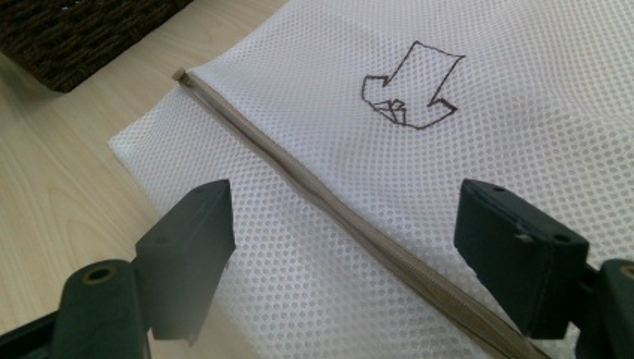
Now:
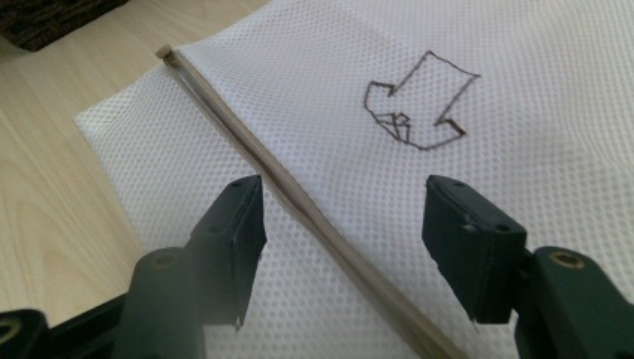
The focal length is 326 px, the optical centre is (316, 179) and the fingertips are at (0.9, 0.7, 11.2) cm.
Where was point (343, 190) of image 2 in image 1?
[349, 170]
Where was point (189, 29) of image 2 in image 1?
[198, 54]
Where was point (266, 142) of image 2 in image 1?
[276, 138]
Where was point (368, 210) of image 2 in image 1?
[373, 185]
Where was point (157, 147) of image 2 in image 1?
[181, 157]
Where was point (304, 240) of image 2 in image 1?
[318, 219]
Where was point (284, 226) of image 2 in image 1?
[300, 209]
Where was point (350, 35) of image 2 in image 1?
[343, 38]
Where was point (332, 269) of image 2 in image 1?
[347, 241]
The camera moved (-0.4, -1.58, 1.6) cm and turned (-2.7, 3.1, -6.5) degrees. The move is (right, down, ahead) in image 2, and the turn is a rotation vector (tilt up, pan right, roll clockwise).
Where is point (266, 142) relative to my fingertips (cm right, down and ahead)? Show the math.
In image 1: (276, 138)
Lens distortion: small
With the camera's turn undone = (276, 138) rotated by (2.7, -3.1, 6.5) degrees = (264, 117)
Shift in y = 117 - 142 = -25 px
Pixels from centre = 117 - 179 = -62 px
Depth = (focal length * move down - pixels from centre * move ahead) / shift = (326 * (-1.58) - (-62) * 1.6) / (-25) = (-515.08 - (-99.2)) / (-25) = -415.88 / (-25) = 16.6 cm
Right of the camera = (x - centre x) * depth / focal length = (266 - 316) * 16.6 / 326 = -2.5 cm
Down from the camera = (y - centre y) * depth / focal length = (142 - 179) * 16.6 / 326 = -1.9 cm
From the fingertips = (right, down, depth) - fingertips = (-2.5, -1.9, 16.6) - (0.9, 0.7, 11.2) = (-3.4, -2.6, 5.4) cm
If I closed now, would that point be between the fingertips? no
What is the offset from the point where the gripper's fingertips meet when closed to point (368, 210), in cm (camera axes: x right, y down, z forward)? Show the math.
In image 1: (373, 185)
Lens distortion: small
With the camera's turn undone = (373, 185) rotated by (2.7, -3.1, 6.5) degrees = (355, 175)
Shift in y = 175 - 210 = -35 px
Pixels from centre = 175 - 179 = -4 px
Depth = (focal length * move down - pixels from centre * move ahead) / shift = (326 * (-1.58) - (-4) * 1.6) / (-35) = (-515.08 - (-6.4)) / (-35) = -508.68 / (-35) = 14.5 cm
Right of the camera = (x - centre x) * depth / focal length = (368 - 316) * 14.5 / 326 = 2.3 cm
Down from the camera = (y - centre y) * depth / focal length = (210 - 179) * 14.5 / 326 = 1.4 cm
From the fingertips = (right, down, depth) - fingertips = (2.3, 1.4, 14.5) - (0.9, 0.7, 11.2) = (1.4, 0.7, 3.3) cm
If I closed now, would that point be between the fingertips? no
